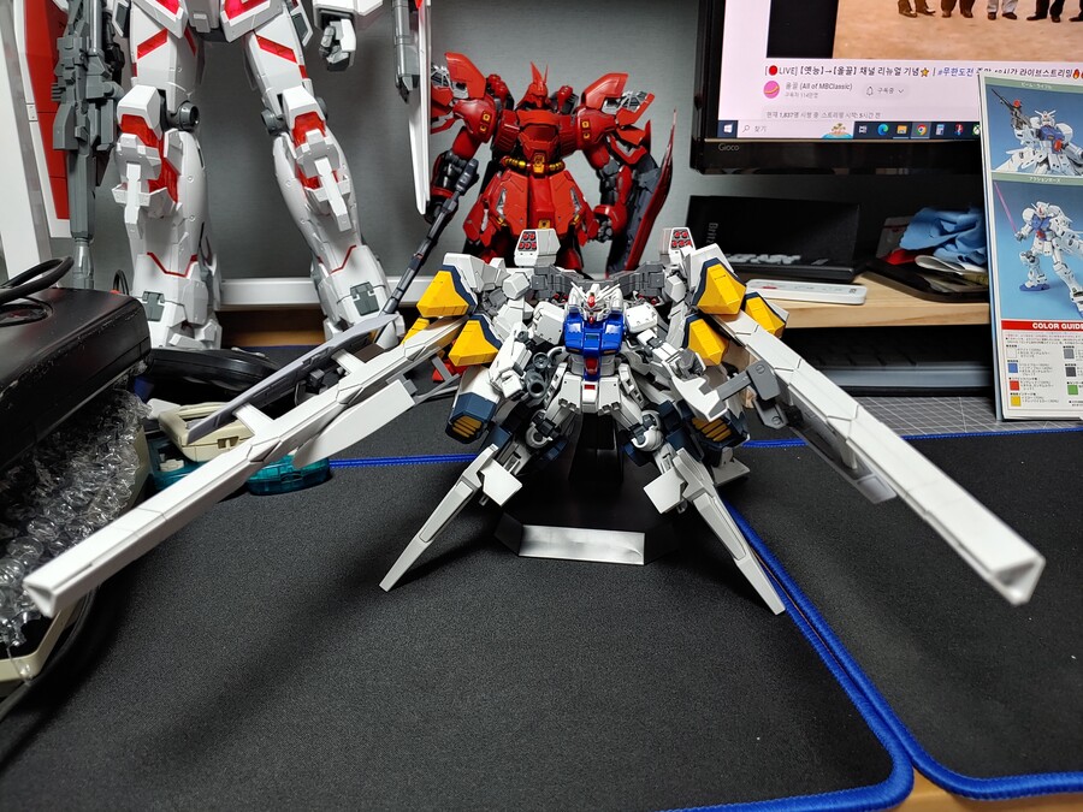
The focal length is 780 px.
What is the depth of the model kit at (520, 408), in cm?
36.0
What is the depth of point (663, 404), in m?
0.285
